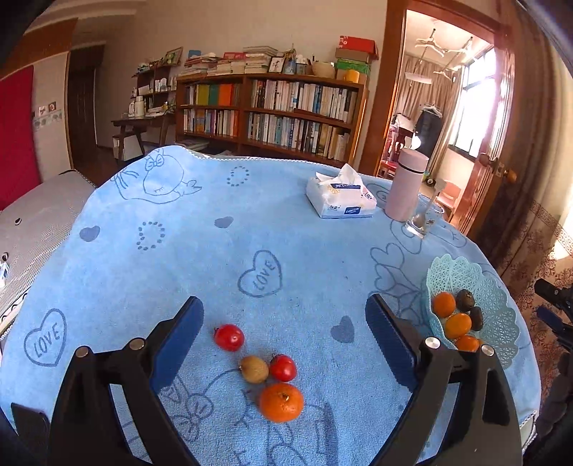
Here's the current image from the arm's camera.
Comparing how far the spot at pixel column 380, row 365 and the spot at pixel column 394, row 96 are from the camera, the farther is the spot at pixel column 394, row 96.
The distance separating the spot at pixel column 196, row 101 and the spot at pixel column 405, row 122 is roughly four hundred twenty-seven centimetres.
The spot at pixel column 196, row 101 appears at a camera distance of one hundred sixty-two centimetres.
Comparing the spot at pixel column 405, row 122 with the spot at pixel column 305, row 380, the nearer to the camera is the spot at pixel column 305, row 380.
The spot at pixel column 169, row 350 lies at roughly seven centimetres from the camera.
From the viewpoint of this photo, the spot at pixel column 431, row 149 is three hundred fifty-four centimetres away.
